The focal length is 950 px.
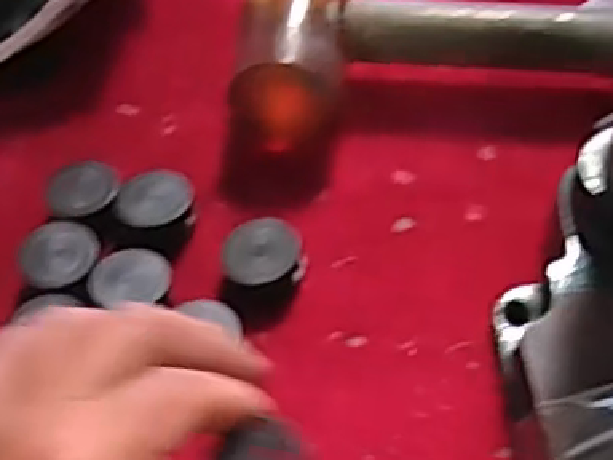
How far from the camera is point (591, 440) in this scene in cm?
32.3

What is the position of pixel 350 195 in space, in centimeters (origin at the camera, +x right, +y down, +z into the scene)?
(1.9, -1.5, 42.7)

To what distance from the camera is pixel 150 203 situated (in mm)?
412

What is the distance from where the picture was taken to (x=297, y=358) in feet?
1.250

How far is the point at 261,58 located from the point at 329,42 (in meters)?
0.032

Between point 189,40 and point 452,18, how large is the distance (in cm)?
13.8

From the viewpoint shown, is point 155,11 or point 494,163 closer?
point 494,163

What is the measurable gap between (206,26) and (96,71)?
0.207 feet

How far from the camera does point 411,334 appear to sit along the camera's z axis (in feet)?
1.279

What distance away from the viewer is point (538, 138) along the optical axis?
443 mm

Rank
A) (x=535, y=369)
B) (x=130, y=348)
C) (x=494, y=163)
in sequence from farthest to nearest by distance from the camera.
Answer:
1. (x=494, y=163)
2. (x=535, y=369)
3. (x=130, y=348)

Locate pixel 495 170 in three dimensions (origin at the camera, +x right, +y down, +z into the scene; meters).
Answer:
(0.085, -0.027, 0.433)

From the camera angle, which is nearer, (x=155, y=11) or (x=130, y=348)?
(x=130, y=348)

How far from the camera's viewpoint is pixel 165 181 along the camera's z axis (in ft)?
1.365

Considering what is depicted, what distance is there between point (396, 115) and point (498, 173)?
5.7 cm

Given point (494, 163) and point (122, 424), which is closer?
point (122, 424)

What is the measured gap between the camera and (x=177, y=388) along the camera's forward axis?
273 millimetres

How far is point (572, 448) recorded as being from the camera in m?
0.325

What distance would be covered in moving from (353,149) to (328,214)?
38 mm

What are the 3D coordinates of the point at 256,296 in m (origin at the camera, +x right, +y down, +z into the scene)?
(-0.021, 0.028, 0.398)

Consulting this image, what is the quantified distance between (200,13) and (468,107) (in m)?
0.149

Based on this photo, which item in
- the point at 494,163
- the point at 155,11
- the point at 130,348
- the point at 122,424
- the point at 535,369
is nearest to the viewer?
the point at 122,424

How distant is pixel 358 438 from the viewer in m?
0.363
